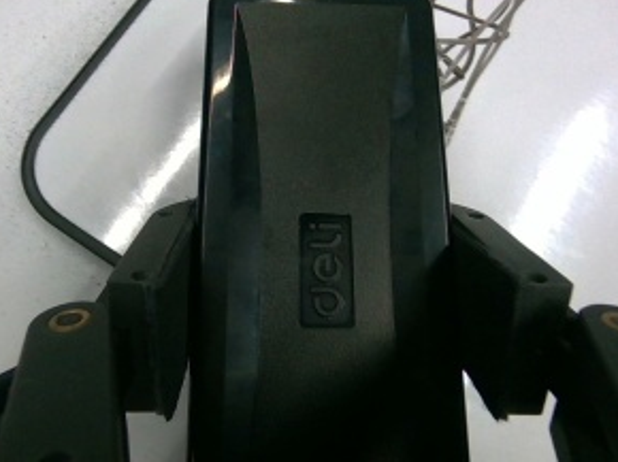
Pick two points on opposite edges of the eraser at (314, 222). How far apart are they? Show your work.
Actual size: about 4.2 cm
Edges: (201, 222), (446, 222)
Size in the image = 446 - 201 = 245 px
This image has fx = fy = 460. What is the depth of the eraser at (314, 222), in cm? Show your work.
Depth = focal length * actual size / size in the image = 460 * 4.2 / 245 = 7.9 cm
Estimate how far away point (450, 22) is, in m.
0.132
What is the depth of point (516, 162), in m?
0.123
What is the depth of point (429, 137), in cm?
8.3
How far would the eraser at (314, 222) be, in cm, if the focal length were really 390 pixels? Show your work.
Depth = focal length * actual size / size in the image = 390 * 4.2 / 245 = 6.7 cm
